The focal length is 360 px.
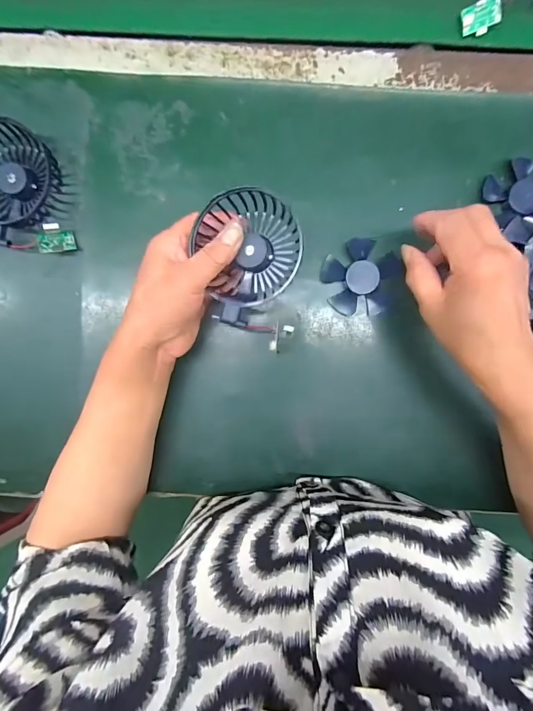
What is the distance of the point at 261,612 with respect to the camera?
20.2 cm

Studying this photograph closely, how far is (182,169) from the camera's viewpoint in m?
0.340

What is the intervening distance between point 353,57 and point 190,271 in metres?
0.262

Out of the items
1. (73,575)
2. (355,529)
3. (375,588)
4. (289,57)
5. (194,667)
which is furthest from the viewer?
(289,57)

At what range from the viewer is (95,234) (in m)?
0.345

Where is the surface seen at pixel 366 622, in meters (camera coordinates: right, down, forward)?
(0.058, 0.154, 0.206)

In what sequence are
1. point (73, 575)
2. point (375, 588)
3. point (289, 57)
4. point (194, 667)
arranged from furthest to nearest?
1. point (289, 57)
2. point (73, 575)
3. point (375, 588)
4. point (194, 667)

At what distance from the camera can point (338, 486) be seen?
0.332 metres

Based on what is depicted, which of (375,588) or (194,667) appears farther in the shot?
(375,588)

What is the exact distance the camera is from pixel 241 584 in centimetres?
22.2

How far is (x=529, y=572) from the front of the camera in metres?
0.207

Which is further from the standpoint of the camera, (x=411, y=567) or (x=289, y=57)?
(x=289, y=57)

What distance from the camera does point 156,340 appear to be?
276 mm

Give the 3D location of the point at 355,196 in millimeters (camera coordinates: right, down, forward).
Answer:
(85, -152, 342)

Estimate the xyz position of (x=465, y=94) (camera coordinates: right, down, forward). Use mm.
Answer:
(184, -241, 329)

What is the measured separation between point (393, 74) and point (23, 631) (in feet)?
1.753

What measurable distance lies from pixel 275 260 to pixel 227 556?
22.4 centimetres

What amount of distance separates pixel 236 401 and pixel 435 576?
0.210 m

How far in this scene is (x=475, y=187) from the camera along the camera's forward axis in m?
0.339

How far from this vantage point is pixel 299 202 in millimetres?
347

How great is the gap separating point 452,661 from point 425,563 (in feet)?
0.157

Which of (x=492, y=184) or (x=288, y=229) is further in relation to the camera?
(x=492, y=184)

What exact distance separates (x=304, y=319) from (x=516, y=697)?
0.915ft
